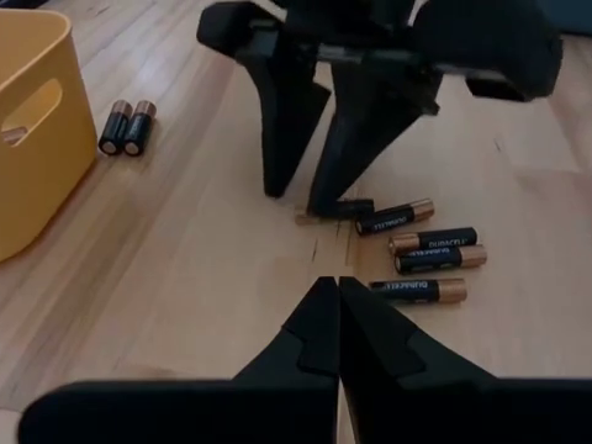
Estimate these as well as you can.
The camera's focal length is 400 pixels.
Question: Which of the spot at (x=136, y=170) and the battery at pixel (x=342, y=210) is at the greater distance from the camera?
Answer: The spot at (x=136, y=170) is further.

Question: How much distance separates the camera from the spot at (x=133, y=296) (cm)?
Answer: I'd estimate 19cm.

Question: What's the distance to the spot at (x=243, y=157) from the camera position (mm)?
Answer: It's 260mm away.

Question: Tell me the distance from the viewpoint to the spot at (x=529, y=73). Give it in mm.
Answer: It's about 141mm away.

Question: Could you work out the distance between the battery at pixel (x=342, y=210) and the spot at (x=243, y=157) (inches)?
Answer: I'd say 3in.

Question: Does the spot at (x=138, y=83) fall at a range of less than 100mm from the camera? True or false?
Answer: False

